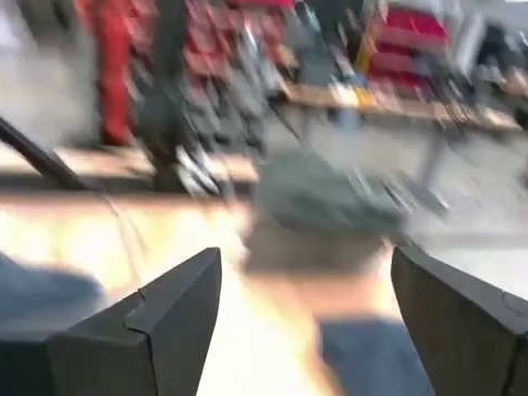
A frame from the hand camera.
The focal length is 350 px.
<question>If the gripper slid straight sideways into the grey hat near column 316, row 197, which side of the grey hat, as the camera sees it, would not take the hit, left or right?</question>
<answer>right</answer>
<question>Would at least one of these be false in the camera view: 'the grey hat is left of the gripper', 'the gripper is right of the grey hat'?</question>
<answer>yes</answer>
